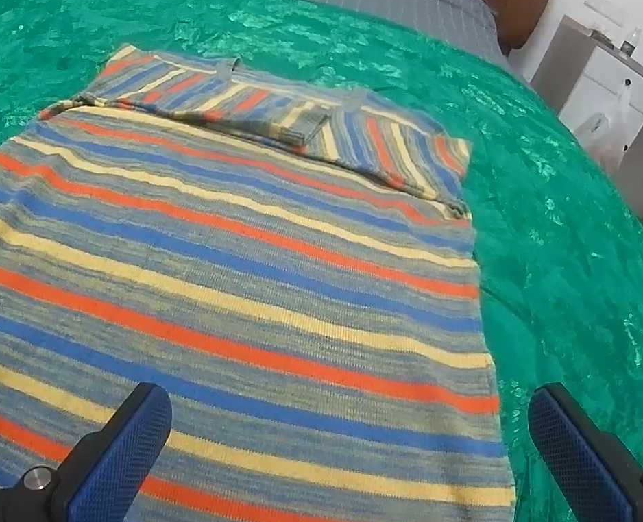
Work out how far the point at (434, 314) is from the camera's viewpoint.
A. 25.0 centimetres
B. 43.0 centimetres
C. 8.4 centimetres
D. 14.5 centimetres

A. 25.0 centimetres

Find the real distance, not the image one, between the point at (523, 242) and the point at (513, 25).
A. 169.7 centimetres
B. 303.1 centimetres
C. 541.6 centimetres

A. 169.7 centimetres

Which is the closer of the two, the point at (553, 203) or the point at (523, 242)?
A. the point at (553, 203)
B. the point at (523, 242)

B. the point at (523, 242)

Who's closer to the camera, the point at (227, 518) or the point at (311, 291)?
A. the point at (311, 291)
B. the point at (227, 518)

B. the point at (227, 518)

